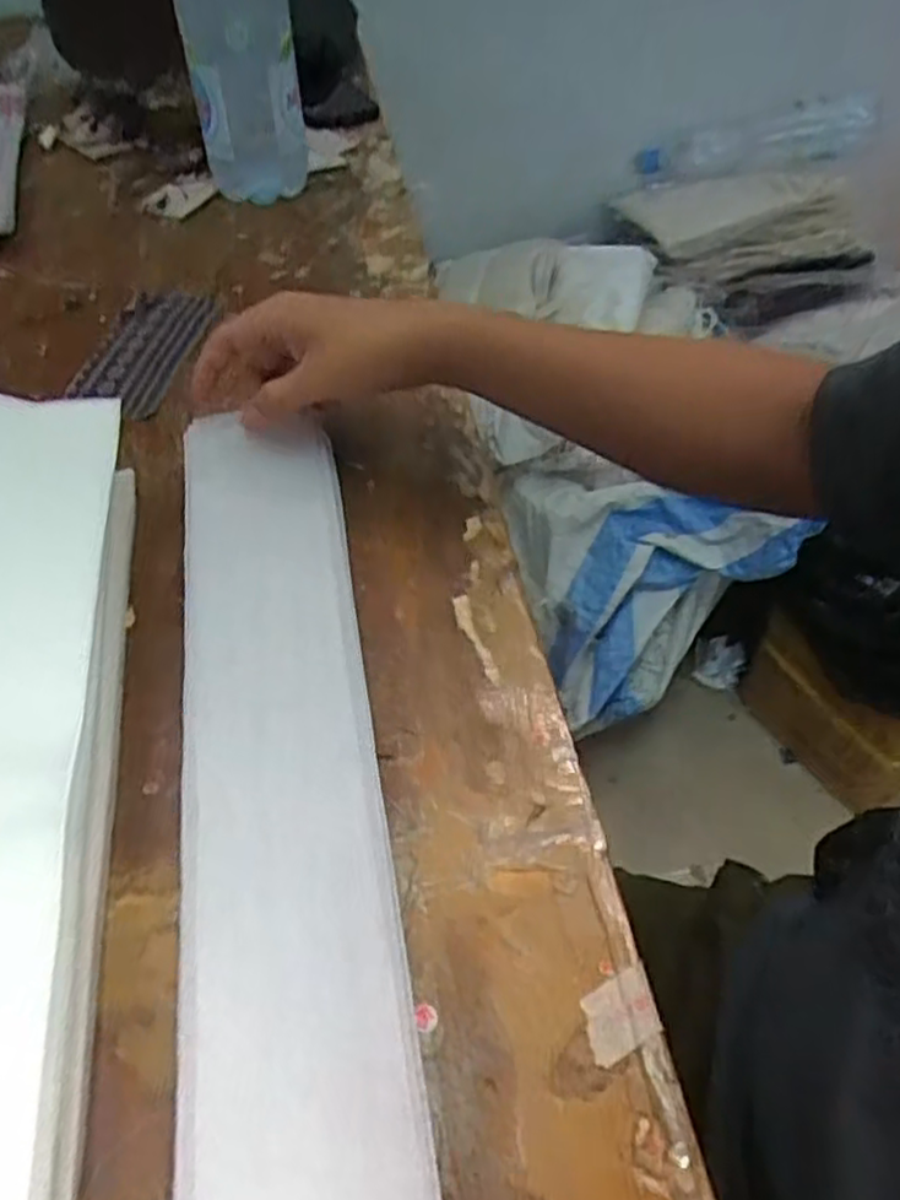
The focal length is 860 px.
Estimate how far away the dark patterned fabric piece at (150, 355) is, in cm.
61.9
